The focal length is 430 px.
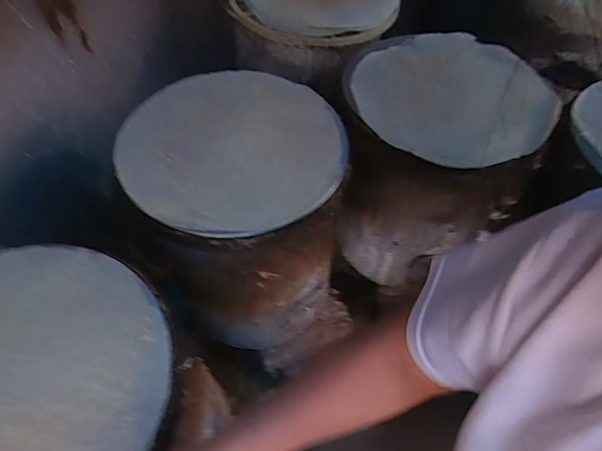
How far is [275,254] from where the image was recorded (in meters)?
0.69

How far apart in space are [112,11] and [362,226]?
77.1cm

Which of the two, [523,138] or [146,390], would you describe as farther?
[523,138]

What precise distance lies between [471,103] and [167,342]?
0.64 m

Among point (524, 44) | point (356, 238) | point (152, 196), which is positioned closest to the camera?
point (152, 196)

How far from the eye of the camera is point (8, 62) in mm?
823

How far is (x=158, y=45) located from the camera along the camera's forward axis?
3.574ft

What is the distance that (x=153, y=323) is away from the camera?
52.1 cm

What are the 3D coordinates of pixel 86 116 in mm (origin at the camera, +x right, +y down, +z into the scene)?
(-504, -256, 1009)

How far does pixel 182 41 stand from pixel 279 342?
0.77 m

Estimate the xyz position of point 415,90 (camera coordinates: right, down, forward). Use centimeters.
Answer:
(20.7, -24.5, 77.8)

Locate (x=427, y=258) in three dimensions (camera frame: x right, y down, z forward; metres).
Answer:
(0.289, 0.076, 0.978)

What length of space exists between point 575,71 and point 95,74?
1237mm

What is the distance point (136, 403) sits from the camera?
0.47 meters

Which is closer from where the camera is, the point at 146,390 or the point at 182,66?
the point at 146,390

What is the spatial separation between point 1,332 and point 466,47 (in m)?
0.88

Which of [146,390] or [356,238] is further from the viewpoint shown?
[356,238]

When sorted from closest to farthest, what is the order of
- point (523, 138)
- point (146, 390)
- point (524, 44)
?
1. point (146, 390)
2. point (523, 138)
3. point (524, 44)

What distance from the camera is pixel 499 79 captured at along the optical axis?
0.79m

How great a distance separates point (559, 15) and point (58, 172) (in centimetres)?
116.5

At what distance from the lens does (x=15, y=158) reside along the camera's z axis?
0.87 m

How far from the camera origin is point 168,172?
0.67 metres

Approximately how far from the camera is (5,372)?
46.9cm
